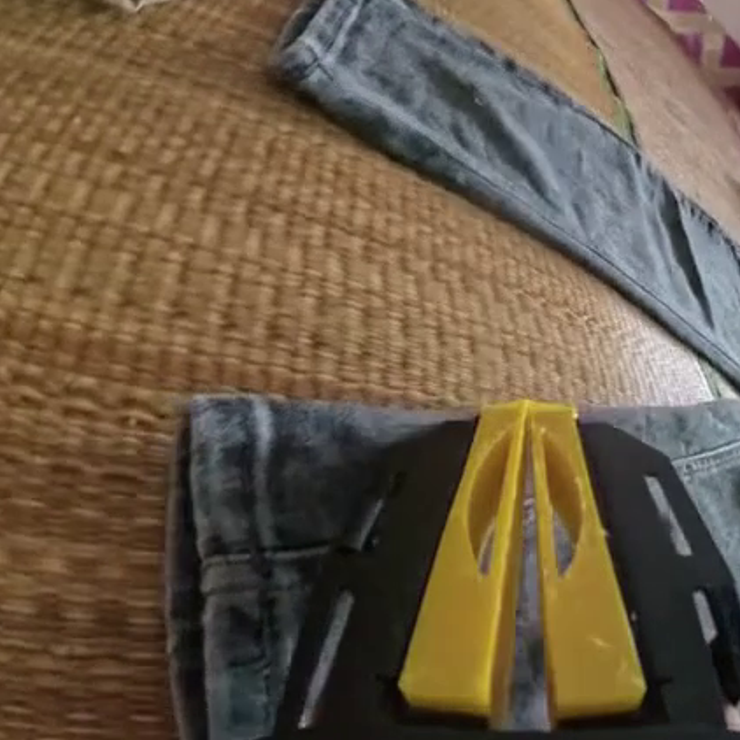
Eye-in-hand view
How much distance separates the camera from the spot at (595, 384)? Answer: Roughly 380 mm from the viewpoint.
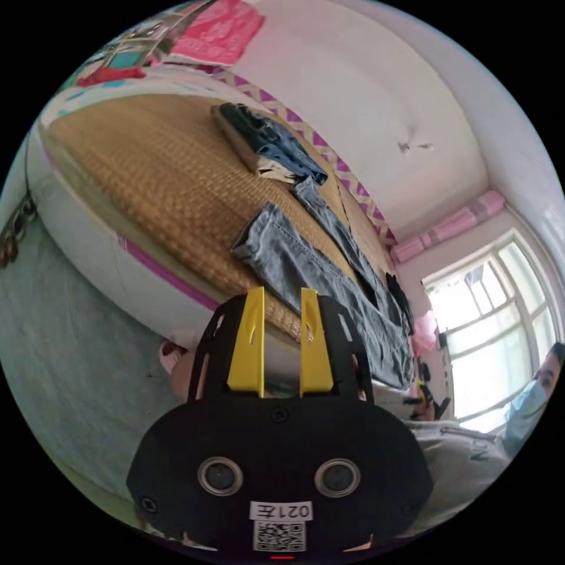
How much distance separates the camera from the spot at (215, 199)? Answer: Roughly 408 mm from the viewpoint.
